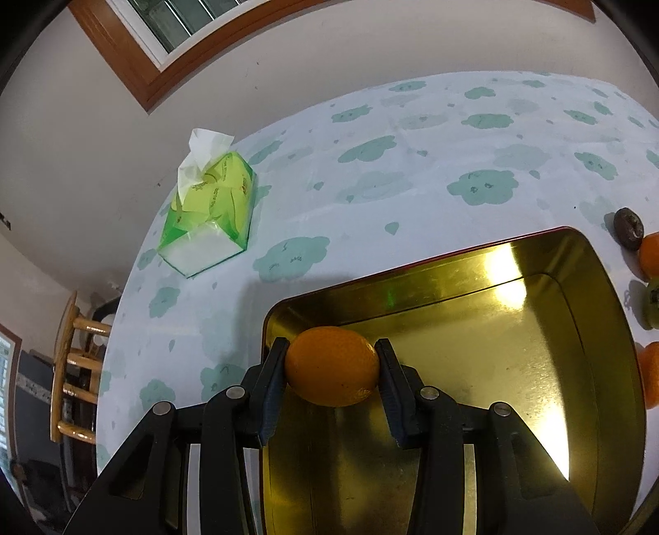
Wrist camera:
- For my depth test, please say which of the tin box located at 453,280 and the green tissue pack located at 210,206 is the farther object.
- The green tissue pack
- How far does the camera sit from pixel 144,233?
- 36.8 inches
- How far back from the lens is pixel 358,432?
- 4.8 inches
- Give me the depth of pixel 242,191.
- 9.7 inches
